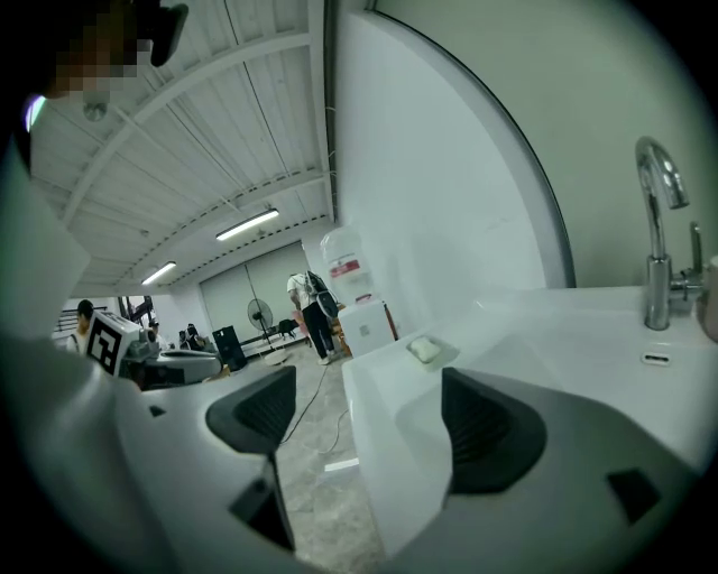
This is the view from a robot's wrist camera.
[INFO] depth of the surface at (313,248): 397.2cm
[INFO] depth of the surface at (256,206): 263.8cm
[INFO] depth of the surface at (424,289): 98.4cm
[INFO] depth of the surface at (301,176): 233.0cm
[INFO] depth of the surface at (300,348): 355.9cm
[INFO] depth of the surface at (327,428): 108.2cm
